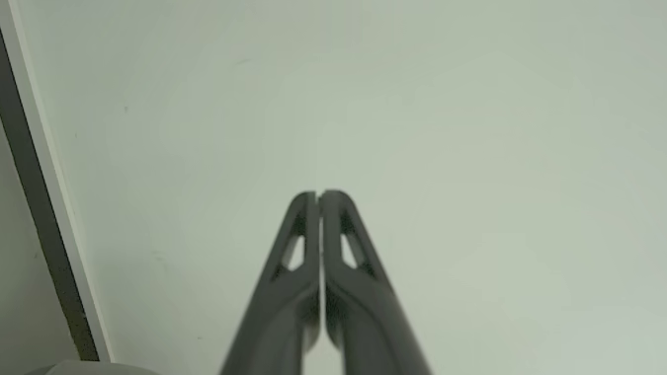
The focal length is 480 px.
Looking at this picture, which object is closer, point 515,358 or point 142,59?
point 142,59

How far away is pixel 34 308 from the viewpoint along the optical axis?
2.650ft

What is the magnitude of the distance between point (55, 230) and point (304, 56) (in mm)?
516

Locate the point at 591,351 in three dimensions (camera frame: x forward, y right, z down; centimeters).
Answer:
(94.8, 49.2, 31.4)

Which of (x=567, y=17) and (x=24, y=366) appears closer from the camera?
(x=567, y=17)

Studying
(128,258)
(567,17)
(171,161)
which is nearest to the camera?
(567,17)

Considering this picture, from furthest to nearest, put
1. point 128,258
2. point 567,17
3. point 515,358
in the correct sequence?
point 515,358 → point 128,258 → point 567,17

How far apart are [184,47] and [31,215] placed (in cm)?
40.9

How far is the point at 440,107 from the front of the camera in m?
0.697

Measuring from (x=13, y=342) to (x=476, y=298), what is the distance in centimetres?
78.2

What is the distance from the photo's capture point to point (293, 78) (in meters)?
0.673

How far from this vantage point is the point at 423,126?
0.713 meters

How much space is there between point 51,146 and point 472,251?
0.697 metres

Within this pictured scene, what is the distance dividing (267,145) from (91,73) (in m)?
0.272

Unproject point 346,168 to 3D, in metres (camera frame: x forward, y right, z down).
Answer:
(0.747, 0.020, -0.030)

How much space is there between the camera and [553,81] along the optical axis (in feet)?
2.221

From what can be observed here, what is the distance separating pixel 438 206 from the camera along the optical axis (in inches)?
30.85

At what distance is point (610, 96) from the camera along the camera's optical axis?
68.8cm

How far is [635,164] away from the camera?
0.743 metres

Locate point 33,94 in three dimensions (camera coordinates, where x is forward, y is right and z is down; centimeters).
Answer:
(67.1, -43.5, -13.5)

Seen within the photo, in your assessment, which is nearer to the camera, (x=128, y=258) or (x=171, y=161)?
(x=171, y=161)

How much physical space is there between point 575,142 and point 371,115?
0.305 metres

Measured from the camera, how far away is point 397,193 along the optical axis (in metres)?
0.770
